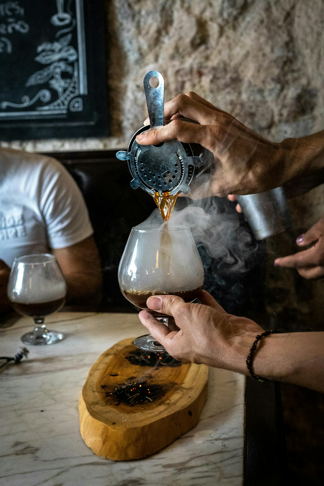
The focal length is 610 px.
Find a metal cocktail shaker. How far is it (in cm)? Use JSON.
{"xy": [266, 212], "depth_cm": 92.2}
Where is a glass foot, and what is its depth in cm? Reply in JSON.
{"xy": [41, 338], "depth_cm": 91.3}
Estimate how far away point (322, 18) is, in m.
1.206
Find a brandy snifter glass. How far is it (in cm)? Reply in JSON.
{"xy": [160, 270], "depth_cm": 73.1}
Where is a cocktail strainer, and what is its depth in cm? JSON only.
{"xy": [162, 155], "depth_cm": 70.9}
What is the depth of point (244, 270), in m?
1.081
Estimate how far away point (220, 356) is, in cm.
64.9
